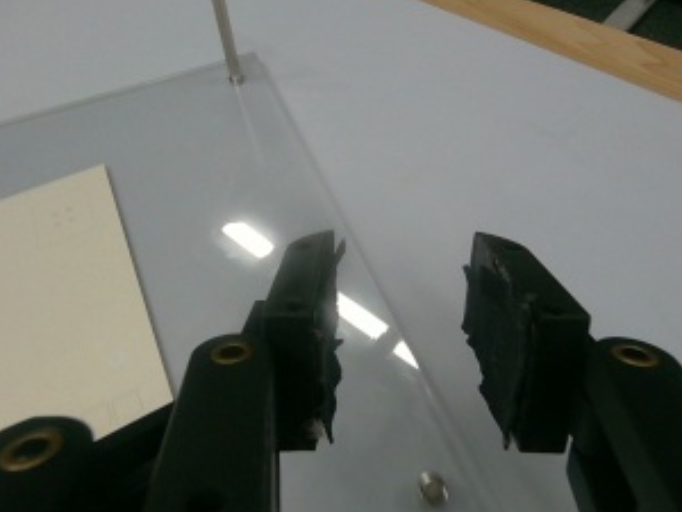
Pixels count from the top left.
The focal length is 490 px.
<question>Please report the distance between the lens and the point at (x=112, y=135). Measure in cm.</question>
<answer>Approximately 24.5 cm.</answer>
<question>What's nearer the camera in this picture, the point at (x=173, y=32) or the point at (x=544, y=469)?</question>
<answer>The point at (x=544, y=469), I think.</answer>
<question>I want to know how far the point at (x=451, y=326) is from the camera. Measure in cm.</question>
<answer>It's about 18.1 cm away.</answer>
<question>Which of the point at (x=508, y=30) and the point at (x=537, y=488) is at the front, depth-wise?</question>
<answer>Closer: the point at (x=537, y=488)</answer>
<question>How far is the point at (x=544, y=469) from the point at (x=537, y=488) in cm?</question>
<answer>Around 0.6 cm.</answer>
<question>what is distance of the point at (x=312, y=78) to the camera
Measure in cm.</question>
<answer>It's roughly 26.4 cm from the lens.</answer>
